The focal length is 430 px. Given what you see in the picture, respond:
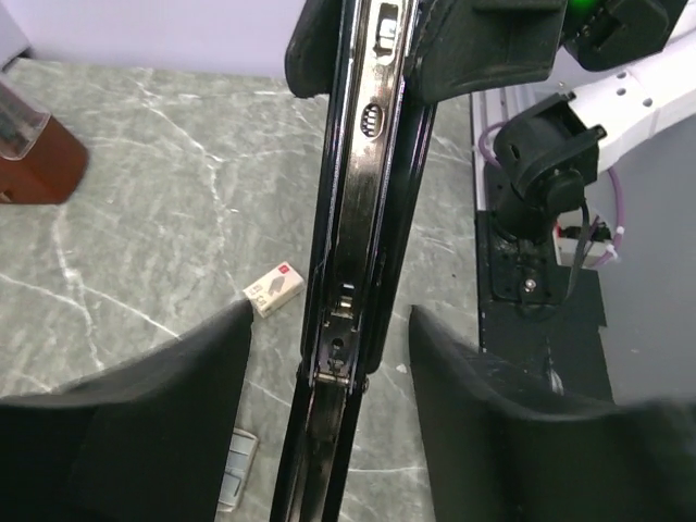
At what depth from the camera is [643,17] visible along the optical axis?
236 millimetres

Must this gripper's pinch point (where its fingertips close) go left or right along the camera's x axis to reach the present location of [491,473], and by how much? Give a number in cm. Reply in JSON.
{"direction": "right", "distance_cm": 2.8}

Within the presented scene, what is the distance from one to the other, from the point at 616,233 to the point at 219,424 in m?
0.498

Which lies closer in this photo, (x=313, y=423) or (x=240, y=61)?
(x=313, y=423)

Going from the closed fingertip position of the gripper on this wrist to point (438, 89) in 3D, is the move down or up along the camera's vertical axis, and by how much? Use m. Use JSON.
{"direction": "up", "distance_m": 0.066}

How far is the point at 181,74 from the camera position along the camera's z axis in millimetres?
645

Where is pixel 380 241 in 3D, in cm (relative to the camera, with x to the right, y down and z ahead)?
(1.1, -0.7, 13.6)

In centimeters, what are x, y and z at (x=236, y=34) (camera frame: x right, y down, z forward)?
(-16.4, -34.3, 63.0)

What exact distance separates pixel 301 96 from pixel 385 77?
0.095ft

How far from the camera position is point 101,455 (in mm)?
57

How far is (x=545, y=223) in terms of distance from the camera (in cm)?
43.5

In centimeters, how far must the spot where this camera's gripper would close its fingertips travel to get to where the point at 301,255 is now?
32.2

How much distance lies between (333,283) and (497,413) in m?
0.081

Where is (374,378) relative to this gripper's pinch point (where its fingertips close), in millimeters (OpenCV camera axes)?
(32, 89, 245)

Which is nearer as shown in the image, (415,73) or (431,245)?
(415,73)

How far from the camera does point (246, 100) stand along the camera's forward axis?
61.0cm

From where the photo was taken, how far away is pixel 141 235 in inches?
18.95

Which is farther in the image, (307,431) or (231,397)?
(307,431)

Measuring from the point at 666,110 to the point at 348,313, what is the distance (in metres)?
0.353

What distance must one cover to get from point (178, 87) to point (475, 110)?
434 mm

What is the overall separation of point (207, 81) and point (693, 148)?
2.225 ft

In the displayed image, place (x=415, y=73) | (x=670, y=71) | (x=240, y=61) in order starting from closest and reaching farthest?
(x=415, y=73) → (x=670, y=71) → (x=240, y=61)

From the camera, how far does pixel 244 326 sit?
0.133 metres

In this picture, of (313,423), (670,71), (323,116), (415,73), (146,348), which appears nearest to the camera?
(415,73)

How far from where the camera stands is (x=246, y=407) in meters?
0.380

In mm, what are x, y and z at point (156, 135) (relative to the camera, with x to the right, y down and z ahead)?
(-257, -173, 571)

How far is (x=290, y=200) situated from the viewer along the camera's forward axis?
509 mm
